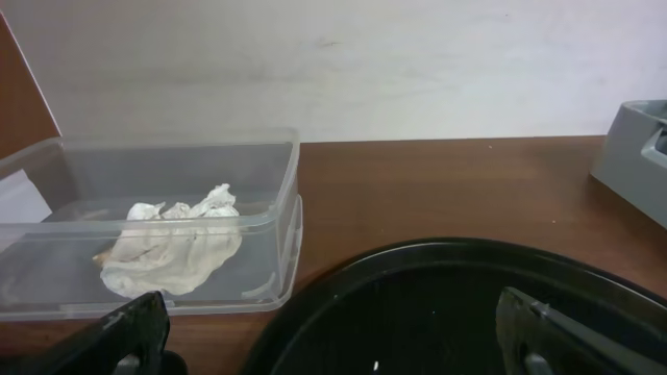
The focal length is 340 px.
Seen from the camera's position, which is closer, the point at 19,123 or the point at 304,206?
the point at 304,206

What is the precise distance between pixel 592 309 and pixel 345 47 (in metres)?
0.470

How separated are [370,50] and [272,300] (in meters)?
0.422

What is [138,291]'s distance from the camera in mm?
300

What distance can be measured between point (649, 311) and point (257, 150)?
40.4cm

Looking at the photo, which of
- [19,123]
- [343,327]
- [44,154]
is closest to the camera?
[343,327]

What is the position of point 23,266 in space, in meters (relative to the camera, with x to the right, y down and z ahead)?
(-0.268, 0.067, 0.289)

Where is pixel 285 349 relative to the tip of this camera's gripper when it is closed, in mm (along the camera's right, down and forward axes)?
(-38, 92, 167)

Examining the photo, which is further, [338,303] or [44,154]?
[44,154]

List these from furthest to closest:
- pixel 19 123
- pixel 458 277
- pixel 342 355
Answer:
pixel 19 123 → pixel 458 277 → pixel 342 355

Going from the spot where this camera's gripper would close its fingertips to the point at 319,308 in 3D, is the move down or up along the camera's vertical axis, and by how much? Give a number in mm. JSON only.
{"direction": "down", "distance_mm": 72}

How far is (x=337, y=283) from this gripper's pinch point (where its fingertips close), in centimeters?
22.6

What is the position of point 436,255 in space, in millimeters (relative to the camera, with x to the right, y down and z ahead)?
(102, 68, 342)

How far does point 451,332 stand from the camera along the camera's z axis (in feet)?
0.900

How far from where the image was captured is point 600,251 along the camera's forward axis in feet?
1.146

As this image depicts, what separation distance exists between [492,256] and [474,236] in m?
0.042

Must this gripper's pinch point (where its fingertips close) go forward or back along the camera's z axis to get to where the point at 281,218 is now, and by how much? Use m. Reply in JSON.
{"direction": "forward", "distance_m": 0.177}

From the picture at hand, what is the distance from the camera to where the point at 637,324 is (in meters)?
0.272

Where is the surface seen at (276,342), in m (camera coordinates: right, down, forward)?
(-0.045, 0.119, 0.260)

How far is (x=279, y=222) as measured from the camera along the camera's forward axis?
0.264 meters

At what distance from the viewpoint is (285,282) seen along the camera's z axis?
32.4 cm

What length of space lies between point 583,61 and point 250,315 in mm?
623

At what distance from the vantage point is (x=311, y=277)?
0.336m

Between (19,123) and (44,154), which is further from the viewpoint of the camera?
(19,123)

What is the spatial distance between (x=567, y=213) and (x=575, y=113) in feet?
0.900

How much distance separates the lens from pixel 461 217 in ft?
1.351

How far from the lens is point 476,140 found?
0.606m
